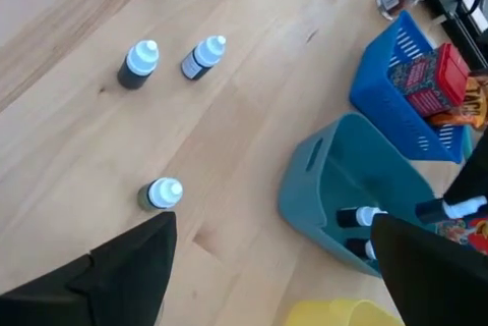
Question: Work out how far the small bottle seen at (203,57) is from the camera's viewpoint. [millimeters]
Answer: 235 mm, roughly.

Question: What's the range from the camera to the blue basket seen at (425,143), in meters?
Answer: It's roughly 0.367 m from the lens.

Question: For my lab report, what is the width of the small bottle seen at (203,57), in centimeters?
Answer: Somewhere near 1.8 cm.

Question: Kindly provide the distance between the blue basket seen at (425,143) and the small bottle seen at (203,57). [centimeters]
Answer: The distance is about 27.0 cm.

